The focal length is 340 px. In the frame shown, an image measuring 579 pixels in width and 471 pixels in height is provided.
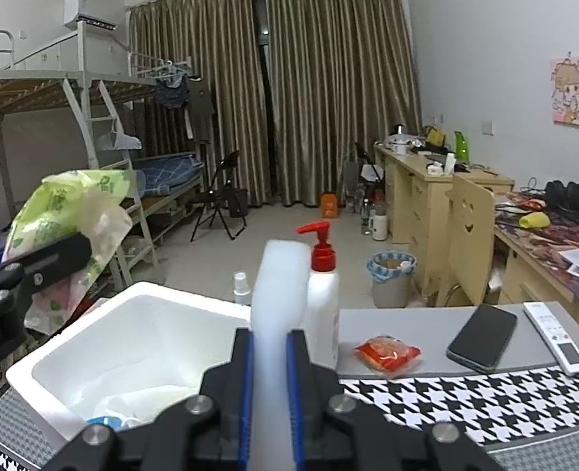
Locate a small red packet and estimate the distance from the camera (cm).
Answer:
(387, 353), 39.2 cm

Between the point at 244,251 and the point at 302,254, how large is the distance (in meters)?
2.52

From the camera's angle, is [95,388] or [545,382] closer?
[95,388]

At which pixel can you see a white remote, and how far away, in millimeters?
[554,336], 371 millimeters

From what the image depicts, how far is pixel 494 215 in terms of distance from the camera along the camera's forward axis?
34.34 inches

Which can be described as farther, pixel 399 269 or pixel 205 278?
pixel 205 278

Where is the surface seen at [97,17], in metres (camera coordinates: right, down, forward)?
(-1.910, -2.273, 2.527)

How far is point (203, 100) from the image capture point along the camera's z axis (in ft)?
10.73

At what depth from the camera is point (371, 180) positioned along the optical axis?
2966mm

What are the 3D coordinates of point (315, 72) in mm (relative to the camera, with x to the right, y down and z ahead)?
(291, -1718, 3290)

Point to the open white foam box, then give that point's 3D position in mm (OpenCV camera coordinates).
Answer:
[136, 317], at (-143, 76, 289)

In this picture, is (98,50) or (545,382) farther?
(98,50)

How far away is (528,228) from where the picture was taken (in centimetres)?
84.2

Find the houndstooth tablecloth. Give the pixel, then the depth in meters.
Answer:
(489, 406), 0.310 meters

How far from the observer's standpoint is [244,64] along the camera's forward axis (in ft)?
10.85

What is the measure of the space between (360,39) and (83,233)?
3.73 m

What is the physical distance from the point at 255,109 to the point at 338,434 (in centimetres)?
370.4

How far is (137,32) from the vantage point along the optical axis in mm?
3236

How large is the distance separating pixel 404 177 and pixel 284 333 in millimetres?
2385

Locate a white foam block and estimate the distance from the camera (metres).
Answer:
[271, 372], 0.105 metres

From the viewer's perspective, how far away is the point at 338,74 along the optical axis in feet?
10.74

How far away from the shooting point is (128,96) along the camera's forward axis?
280.7 centimetres

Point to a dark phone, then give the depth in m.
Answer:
(482, 336), 0.414 m
